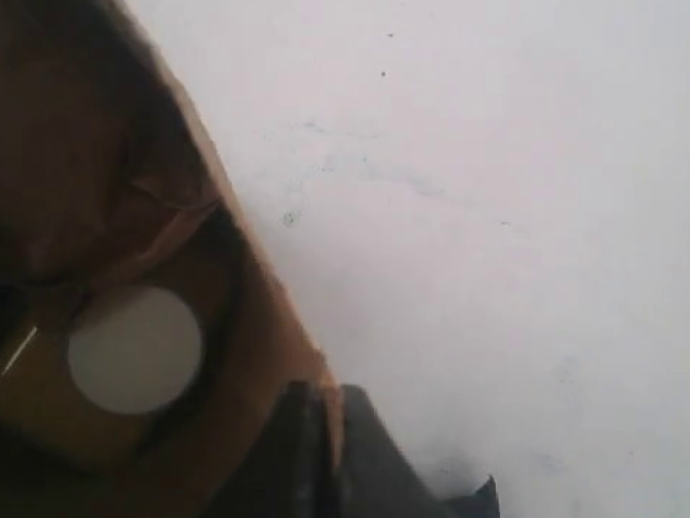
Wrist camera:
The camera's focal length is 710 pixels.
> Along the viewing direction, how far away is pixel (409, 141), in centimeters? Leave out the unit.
39.8
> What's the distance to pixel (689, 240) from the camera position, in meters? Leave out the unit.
0.444
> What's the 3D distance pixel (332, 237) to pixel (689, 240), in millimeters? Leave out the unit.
224
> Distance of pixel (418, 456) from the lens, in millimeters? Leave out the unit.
386
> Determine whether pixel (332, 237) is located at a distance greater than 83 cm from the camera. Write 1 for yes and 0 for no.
0
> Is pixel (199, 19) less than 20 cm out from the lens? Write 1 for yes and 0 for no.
0
